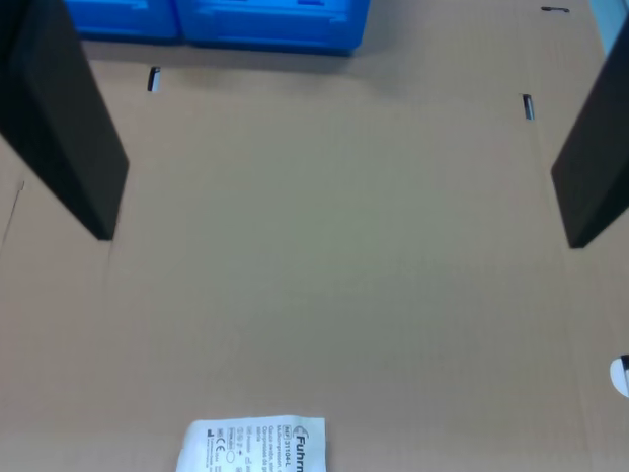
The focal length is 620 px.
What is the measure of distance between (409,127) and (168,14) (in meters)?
0.209

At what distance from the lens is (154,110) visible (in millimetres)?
499

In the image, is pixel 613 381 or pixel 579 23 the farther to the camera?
pixel 579 23

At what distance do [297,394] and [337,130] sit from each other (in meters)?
0.217

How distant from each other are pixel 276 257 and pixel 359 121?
143mm

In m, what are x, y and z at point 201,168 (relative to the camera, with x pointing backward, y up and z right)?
(-0.477, 0.051, -0.086)

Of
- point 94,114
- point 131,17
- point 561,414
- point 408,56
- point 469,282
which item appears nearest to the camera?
point 94,114

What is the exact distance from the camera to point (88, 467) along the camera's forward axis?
36.9 centimetres

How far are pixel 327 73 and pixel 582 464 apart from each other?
0.351 m

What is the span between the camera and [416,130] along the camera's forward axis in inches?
20.16

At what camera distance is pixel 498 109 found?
529mm

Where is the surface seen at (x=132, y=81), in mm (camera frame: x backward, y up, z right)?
(-511, 125, -147)

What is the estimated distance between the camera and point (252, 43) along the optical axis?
1.718ft

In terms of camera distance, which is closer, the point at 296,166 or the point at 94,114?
the point at 94,114

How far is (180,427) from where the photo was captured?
38.4 centimetres

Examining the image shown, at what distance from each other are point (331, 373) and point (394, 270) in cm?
8.9

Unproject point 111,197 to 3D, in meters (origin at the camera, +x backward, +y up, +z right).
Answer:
(-0.115, 0.007, -0.037)

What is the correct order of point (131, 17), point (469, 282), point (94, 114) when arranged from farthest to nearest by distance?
point (131, 17)
point (469, 282)
point (94, 114)

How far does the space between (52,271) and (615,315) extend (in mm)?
390

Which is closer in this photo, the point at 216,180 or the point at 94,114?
the point at 94,114

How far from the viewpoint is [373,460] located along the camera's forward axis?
38.3 cm

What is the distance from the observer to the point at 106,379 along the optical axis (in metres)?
0.395

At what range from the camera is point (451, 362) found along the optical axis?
16.45 inches
